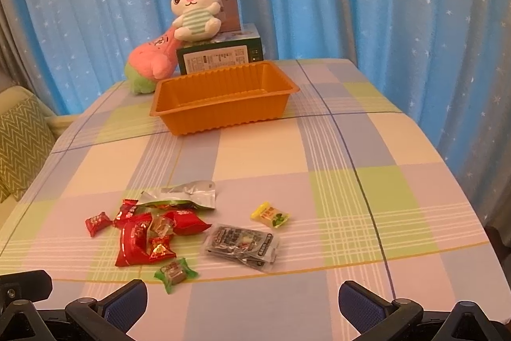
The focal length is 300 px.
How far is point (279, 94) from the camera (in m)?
0.496
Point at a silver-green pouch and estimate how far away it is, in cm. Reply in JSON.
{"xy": [182, 196], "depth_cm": 40.6}
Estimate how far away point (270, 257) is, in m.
0.317
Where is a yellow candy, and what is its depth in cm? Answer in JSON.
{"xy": [270, 215], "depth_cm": 37.2}
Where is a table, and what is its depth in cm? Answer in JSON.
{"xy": [362, 159], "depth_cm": 44.9}
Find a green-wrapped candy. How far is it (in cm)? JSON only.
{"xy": [174, 273], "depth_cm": 32.4}
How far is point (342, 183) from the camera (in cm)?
41.5
